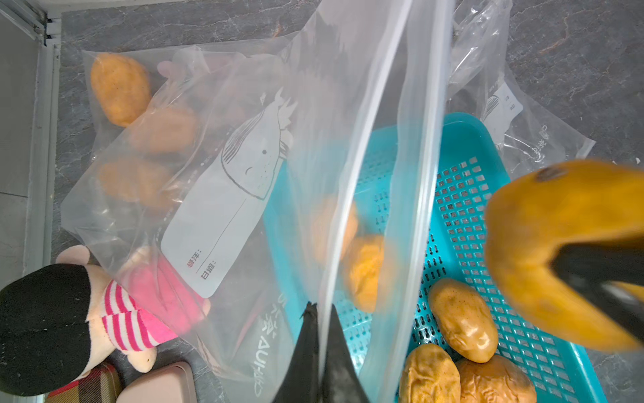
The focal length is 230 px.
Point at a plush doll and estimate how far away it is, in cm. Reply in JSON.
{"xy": [70, 316], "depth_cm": 22.1}
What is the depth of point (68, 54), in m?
0.35
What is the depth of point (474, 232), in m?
0.28
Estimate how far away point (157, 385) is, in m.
0.25
